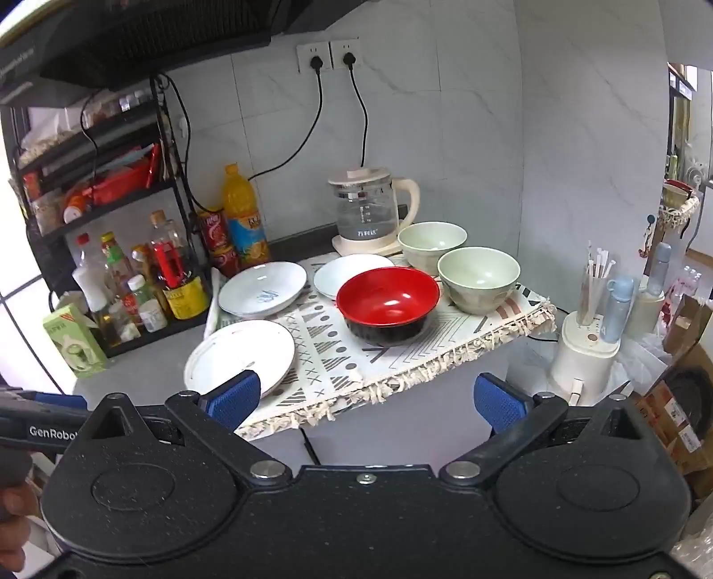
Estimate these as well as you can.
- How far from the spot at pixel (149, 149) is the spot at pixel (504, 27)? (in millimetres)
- Roughly 1217 mm
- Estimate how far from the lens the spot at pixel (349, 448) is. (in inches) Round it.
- Roughly 22 in
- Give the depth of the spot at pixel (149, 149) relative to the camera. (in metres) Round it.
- Roughly 0.52 m
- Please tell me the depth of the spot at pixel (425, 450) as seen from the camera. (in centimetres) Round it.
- Roughly 67 cm
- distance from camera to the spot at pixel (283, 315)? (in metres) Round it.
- Roughly 0.65 m
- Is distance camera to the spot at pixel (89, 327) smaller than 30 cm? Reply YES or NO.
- NO
